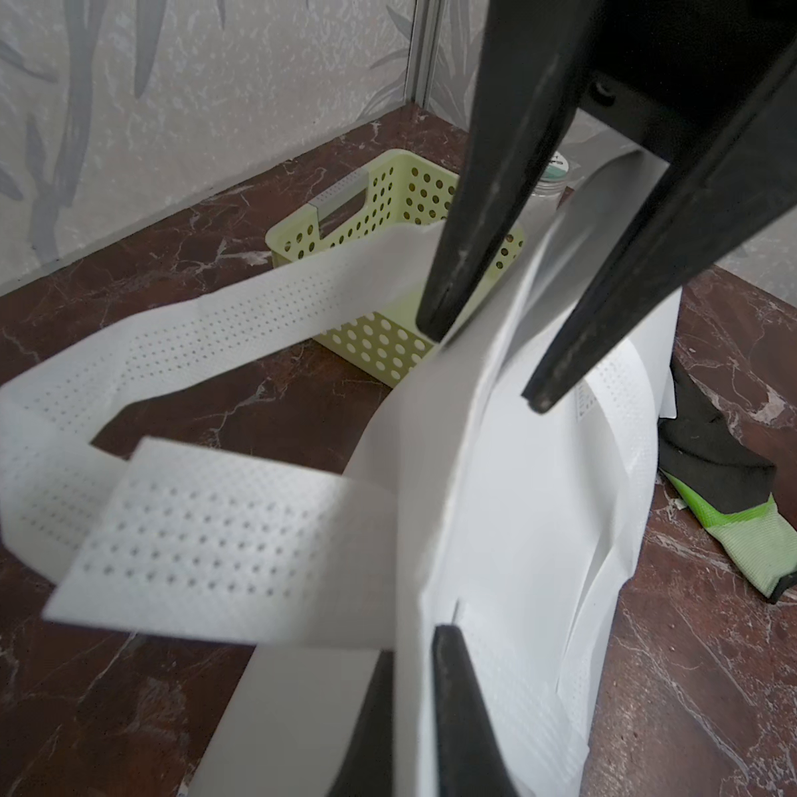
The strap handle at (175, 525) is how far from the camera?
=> 7 cm
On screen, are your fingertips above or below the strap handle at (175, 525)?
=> Below
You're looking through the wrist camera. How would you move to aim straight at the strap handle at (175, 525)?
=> Left 4 cm, then up 4 cm
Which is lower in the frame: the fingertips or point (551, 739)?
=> Point (551, 739)
